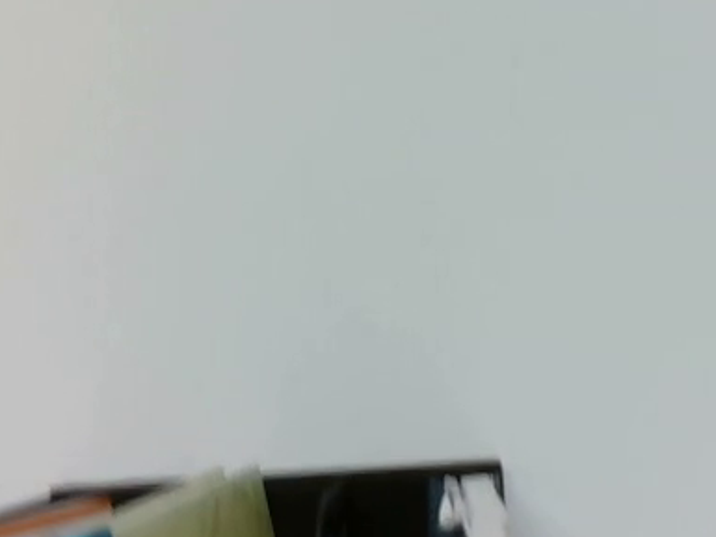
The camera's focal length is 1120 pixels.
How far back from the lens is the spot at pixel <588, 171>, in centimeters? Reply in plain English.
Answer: The camera is separated from the spot at pixel <588, 171> by 60.6 cm.
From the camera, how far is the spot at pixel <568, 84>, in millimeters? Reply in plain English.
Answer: The distance between the lens and the spot at pixel <568, 84> is 609 mm.
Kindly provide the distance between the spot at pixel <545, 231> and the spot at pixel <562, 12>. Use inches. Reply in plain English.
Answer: The direct distance between the spot at pixel <545, 231> and the spot at pixel <562, 12> works out to 4.7 in.
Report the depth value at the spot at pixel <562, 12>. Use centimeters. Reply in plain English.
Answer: The spot at pixel <562, 12> appears at a camera distance of 61.2 cm.
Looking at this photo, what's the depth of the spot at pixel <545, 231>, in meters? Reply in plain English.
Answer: From the viewpoint of this photo, the spot at pixel <545, 231> is 0.609 m away.
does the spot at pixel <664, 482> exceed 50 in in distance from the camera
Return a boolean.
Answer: False
